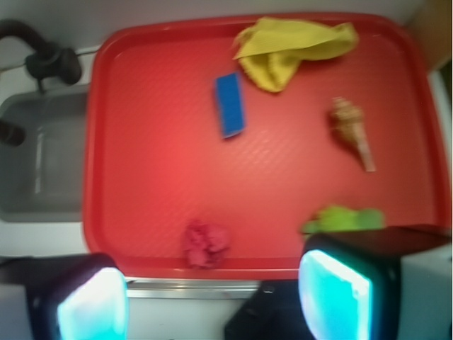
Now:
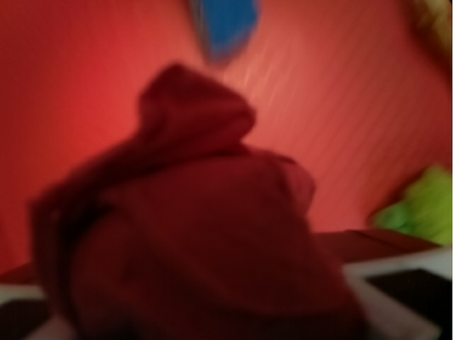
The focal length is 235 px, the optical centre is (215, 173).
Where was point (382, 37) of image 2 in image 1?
[303, 143]
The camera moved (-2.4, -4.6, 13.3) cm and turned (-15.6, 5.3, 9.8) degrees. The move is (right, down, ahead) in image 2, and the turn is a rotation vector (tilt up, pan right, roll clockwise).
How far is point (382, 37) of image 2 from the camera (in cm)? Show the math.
In image 1: (303, 143)
Lens distortion: too large to triangulate
Depth by eye ≈ 10.9 cm
